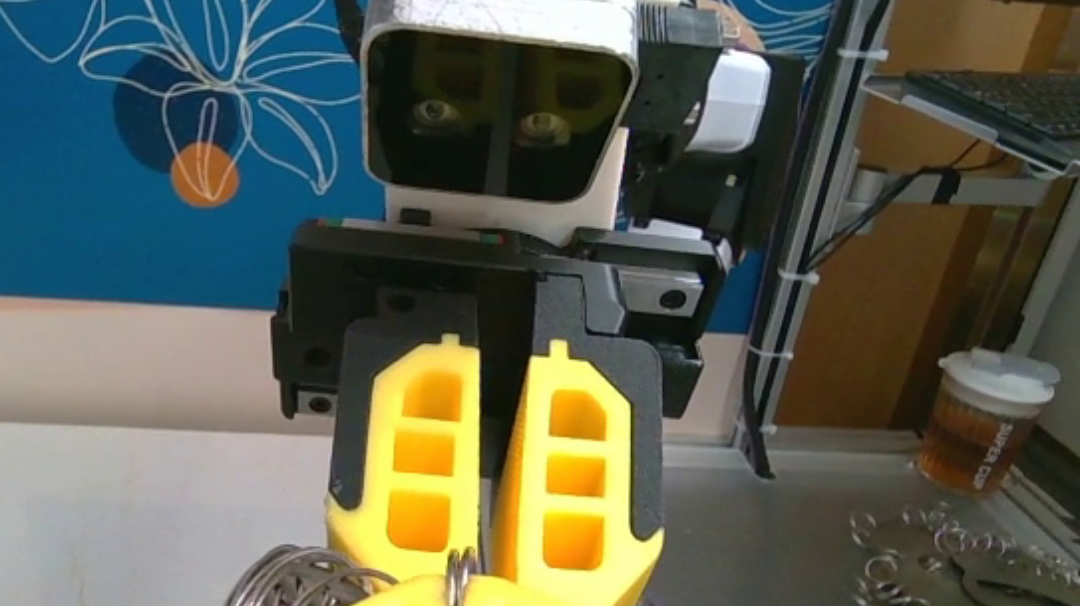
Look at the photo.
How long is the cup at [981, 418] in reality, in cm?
14.2
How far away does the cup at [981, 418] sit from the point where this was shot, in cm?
74.9
